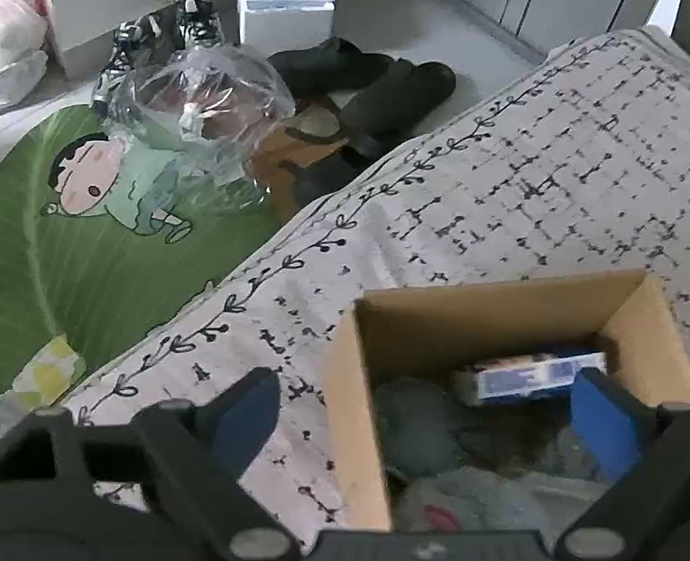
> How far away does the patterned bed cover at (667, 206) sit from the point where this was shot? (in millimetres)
404 mm.
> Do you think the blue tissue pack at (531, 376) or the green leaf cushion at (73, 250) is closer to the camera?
The blue tissue pack.
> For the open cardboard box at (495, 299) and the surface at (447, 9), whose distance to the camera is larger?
The surface at (447, 9).
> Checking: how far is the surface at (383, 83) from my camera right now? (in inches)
41.9 in.
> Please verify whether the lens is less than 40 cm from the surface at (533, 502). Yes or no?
Yes.
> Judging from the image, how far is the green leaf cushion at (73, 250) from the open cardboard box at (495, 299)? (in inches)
32.0 in.
